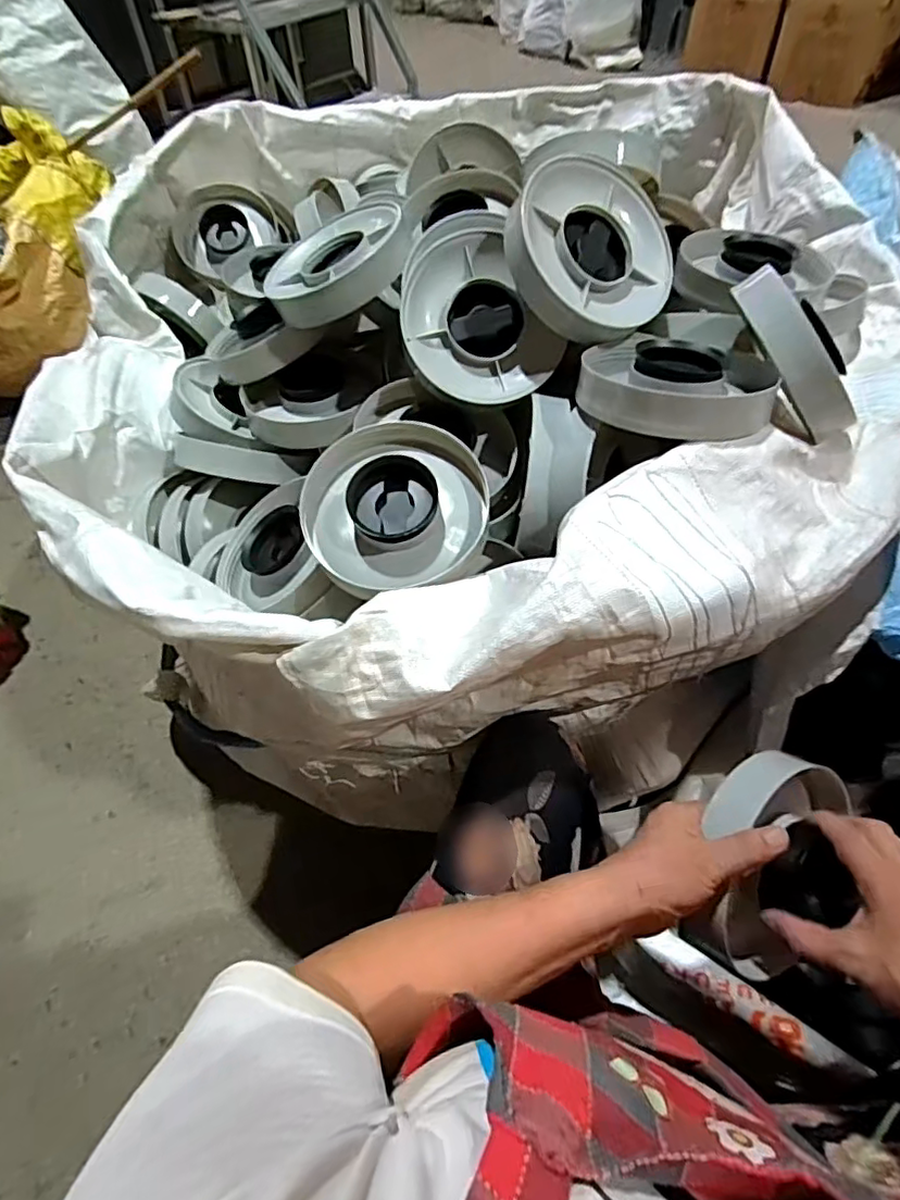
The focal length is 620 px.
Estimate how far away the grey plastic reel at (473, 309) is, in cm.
58.6
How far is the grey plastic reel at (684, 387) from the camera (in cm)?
50.6
